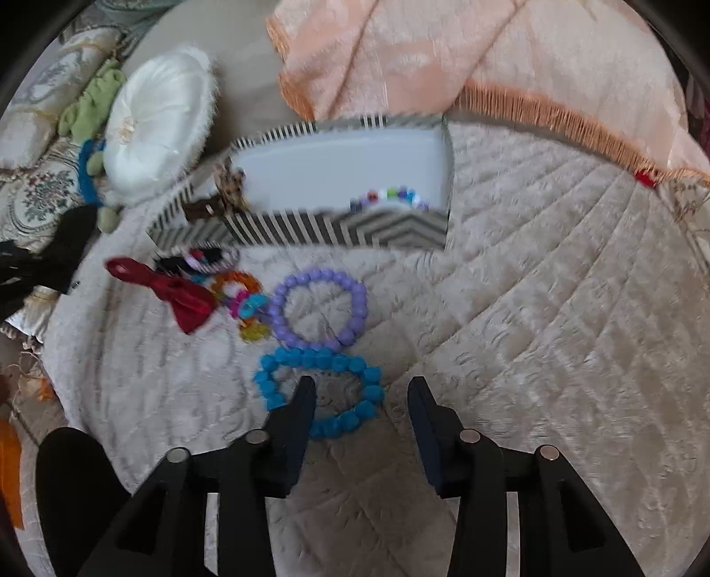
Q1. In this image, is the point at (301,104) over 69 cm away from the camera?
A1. No

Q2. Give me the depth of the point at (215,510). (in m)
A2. The point at (215,510) appears at a camera distance of 0.111 m.

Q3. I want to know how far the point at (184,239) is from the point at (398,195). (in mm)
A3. As the crow flies, the point at (184,239) to the point at (398,195) is 223 mm.

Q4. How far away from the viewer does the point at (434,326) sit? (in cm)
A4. In camera coordinates, the point at (434,326) has a depth of 15.6 cm.

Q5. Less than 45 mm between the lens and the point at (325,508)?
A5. No

